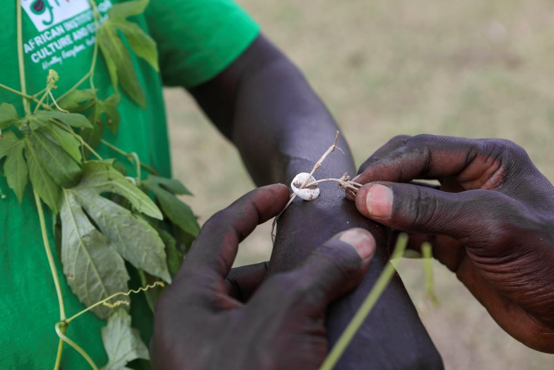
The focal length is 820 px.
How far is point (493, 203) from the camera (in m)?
0.442
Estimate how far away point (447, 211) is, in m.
0.441
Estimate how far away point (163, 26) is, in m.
0.618
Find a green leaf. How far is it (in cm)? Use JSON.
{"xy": [90, 259], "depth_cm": 47.0}
